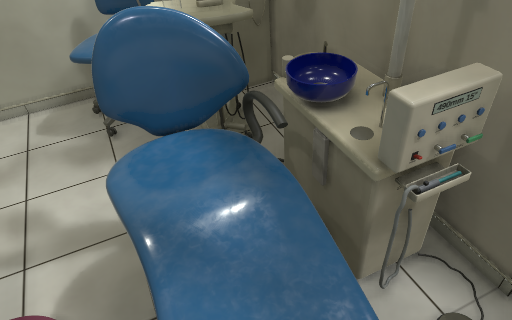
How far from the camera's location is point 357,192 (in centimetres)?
120.6

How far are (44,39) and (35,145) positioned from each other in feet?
2.161

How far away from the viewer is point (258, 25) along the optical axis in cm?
235.8

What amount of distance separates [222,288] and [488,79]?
0.839m

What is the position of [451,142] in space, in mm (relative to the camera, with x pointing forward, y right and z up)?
(1036, 532, 48)

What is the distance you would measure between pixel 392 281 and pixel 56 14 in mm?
2327

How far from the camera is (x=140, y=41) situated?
1.307 meters

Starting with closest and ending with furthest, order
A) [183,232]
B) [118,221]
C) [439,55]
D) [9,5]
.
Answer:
[183,232] < [439,55] < [118,221] < [9,5]

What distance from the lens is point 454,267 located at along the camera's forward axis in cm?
144.5

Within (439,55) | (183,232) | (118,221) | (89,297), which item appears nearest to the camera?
(183,232)

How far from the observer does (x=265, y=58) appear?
8.359ft

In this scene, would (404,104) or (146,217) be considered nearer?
(404,104)

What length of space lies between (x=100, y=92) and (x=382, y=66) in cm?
110.5

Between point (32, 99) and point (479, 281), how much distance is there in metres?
2.675

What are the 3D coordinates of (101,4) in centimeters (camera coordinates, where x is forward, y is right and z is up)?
(220.6, -89.5, 90.1)

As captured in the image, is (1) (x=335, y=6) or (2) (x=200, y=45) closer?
(2) (x=200, y=45)

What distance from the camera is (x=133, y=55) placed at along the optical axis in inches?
51.83

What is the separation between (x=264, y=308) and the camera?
2.976 ft

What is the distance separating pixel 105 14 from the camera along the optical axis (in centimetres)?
225.0

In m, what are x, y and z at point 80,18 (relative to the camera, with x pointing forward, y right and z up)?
(2.350, -1.083, 0.873)

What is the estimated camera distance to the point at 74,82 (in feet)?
8.366

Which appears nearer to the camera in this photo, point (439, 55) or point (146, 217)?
point (146, 217)

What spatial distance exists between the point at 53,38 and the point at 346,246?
2132 mm
